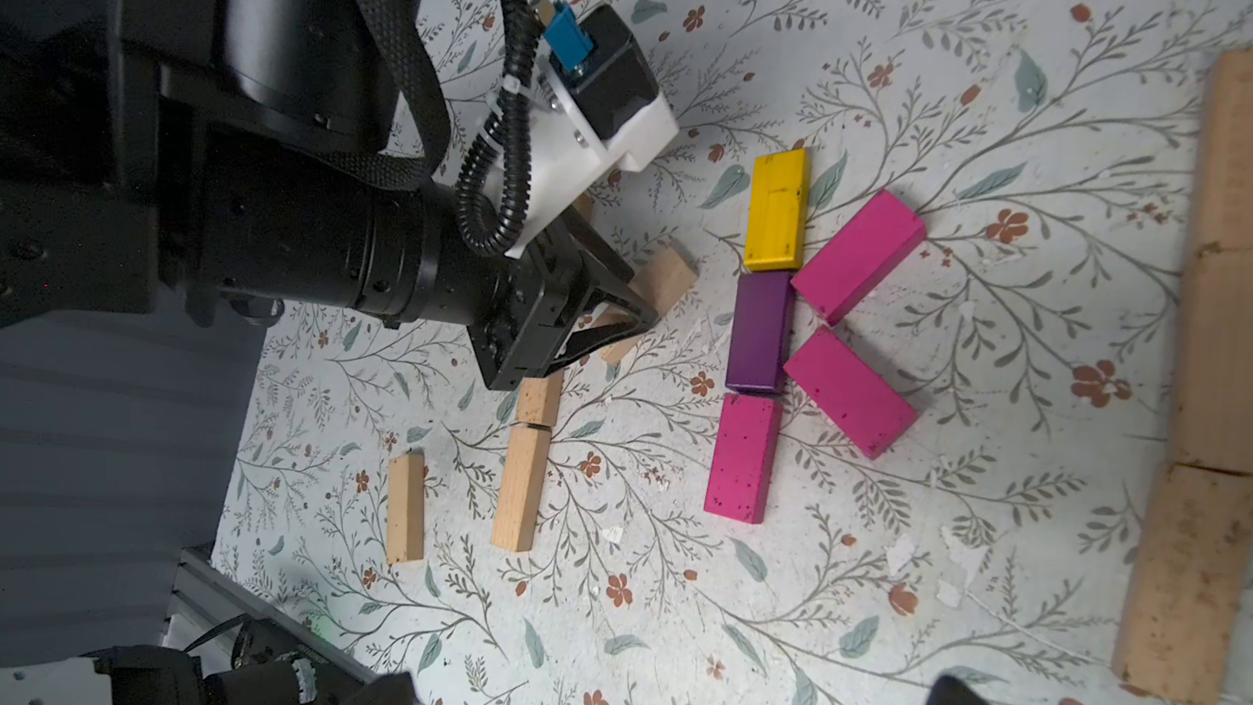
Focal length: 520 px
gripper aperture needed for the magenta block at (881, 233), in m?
The magenta block at (881, 233): about 0.031 m.
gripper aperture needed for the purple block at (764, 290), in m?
The purple block at (764, 290): about 0.030 m.
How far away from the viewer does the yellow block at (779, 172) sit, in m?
0.284 m, roughly.
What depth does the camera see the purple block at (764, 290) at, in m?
Roughly 0.277 m from the viewpoint.
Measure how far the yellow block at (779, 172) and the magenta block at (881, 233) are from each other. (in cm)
Around 6.8 cm, point to point.
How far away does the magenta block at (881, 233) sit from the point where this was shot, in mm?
251 mm, roughly.
